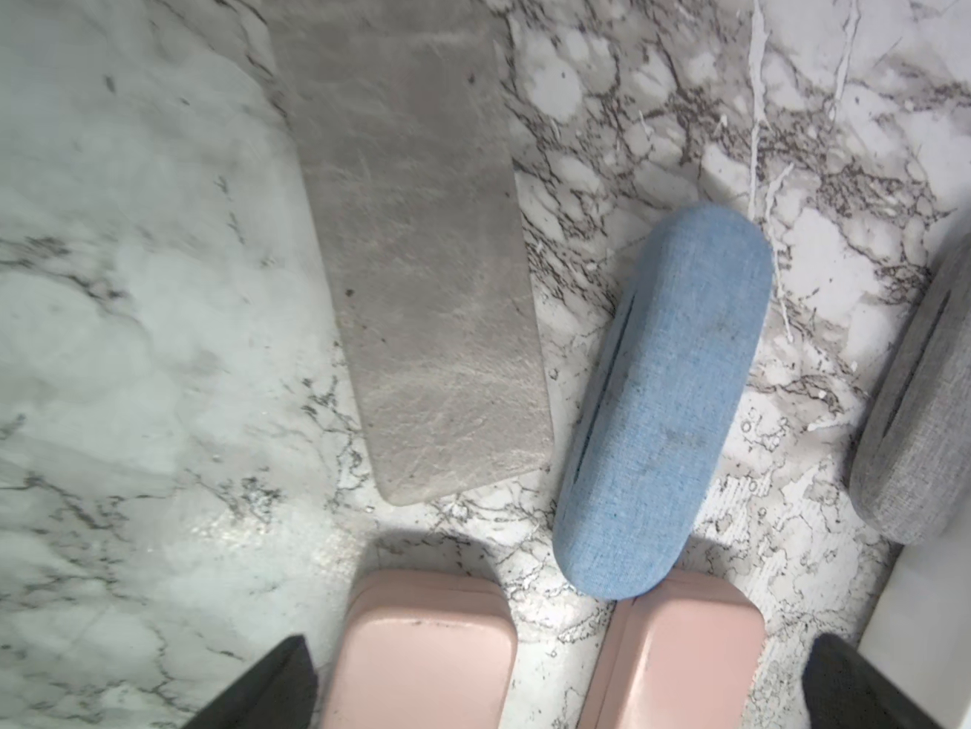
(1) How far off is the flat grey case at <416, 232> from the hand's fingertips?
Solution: 12.2 centimetres
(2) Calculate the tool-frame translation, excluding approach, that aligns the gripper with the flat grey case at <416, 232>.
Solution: 4.2 centimetres to the left / 5.4 centimetres up
